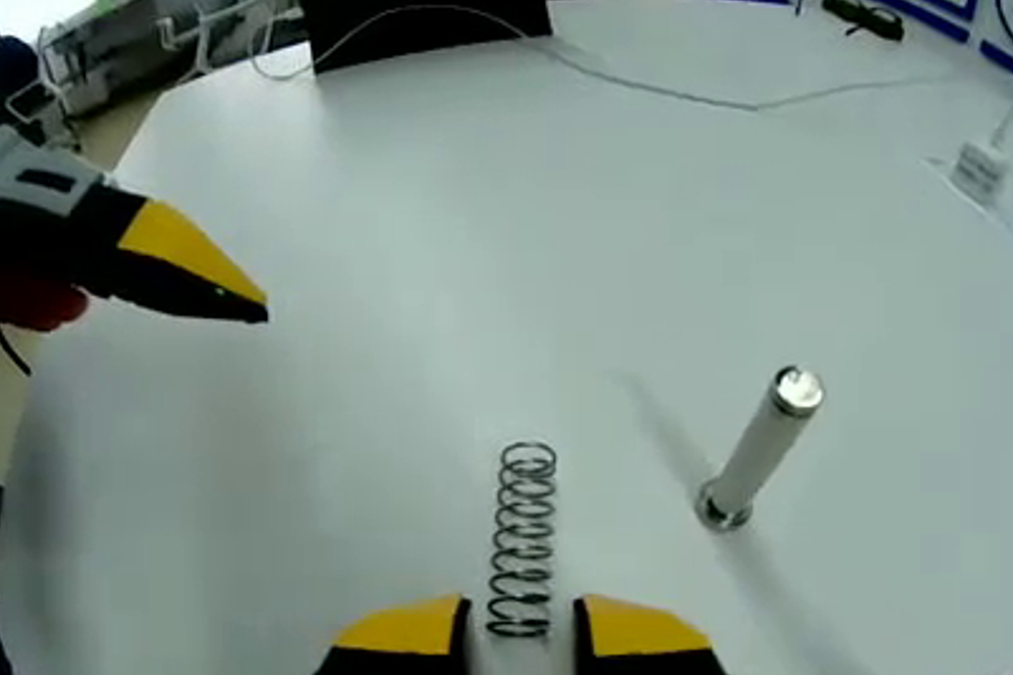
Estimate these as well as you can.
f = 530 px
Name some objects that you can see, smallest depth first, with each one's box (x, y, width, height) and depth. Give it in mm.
silver metal cylinder: [695, 367, 129, 164]; 97 mm
metal spring: [485, 442, 71, 195]; 129 mm

